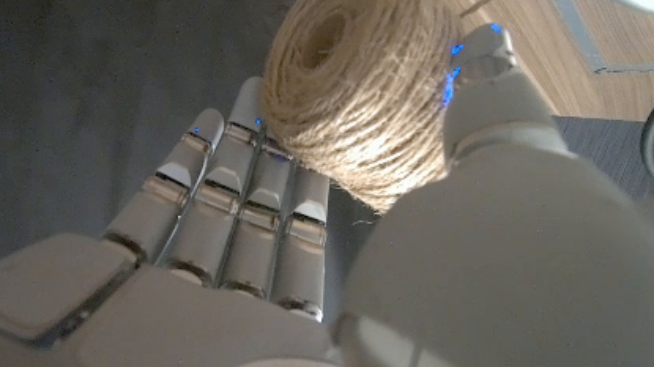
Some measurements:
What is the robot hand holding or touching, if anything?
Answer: It has a roll of rough, tan twine between its thumb and fingers.
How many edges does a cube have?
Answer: A cube has 12 edges.
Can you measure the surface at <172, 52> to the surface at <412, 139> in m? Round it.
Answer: around 0.42 m
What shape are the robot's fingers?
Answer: Long, segmented and slightly tapered
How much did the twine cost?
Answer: I can't tell what the twine cost from a photo.
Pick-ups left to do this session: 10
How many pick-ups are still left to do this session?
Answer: There are 10 pick-ups left to do this session.
